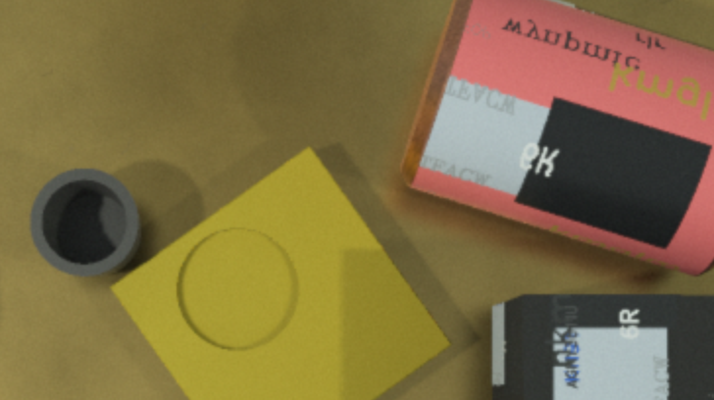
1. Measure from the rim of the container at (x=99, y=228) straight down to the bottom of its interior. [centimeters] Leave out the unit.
2.7
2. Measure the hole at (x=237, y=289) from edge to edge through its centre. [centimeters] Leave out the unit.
4.3
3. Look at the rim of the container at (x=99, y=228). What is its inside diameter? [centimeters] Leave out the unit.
2.9
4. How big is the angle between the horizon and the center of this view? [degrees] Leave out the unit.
83
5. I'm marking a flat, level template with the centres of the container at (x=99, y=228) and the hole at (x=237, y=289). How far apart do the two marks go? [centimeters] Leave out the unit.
5.6
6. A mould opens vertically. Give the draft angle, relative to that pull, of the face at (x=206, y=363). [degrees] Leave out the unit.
90
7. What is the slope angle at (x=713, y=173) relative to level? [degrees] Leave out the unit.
15
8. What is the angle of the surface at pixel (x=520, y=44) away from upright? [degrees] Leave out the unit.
72
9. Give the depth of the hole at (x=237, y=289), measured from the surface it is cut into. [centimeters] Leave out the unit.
0.3
